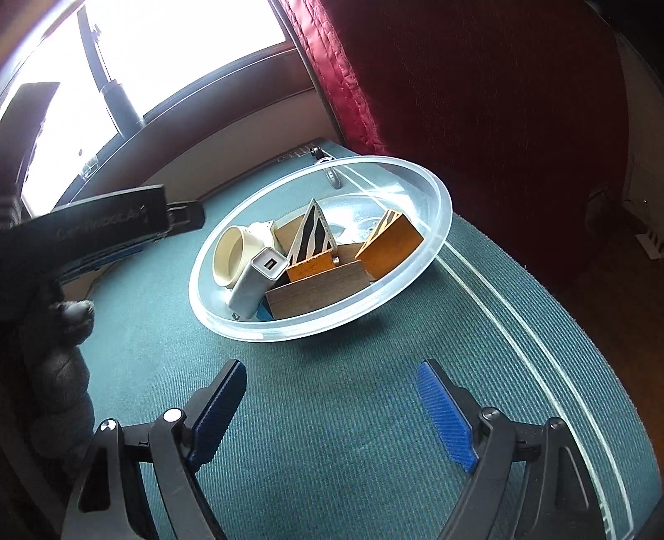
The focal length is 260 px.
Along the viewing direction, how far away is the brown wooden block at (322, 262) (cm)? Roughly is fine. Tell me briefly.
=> About 16 cm from the camera.
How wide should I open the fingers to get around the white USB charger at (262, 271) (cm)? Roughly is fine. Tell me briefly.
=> Somewhere near 2 cm.
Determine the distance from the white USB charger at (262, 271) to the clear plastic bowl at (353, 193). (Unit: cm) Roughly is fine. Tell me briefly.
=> I'd say 17 cm.
